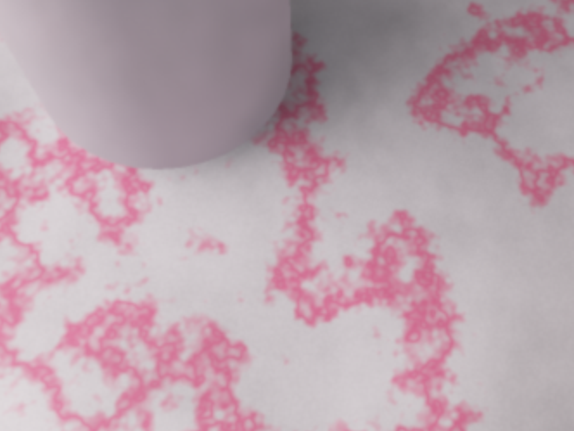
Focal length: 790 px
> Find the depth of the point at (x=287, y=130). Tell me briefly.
The point at (x=287, y=130) sits 239 mm from the camera.
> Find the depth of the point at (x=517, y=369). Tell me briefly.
The point at (x=517, y=369) sits 210 mm from the camera.
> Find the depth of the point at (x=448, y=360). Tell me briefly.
The point at (x=448, y=360) sits 211 mm from the camera.
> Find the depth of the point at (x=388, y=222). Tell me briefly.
The point at (x=388, y=222) sits 227 mm from the camera.
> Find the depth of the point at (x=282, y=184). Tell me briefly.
The point at (x=282, y=184) sits 232 mm from the camera.
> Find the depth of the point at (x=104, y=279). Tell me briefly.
The point at (x=104, y=279) sits 223 mm from the camera.
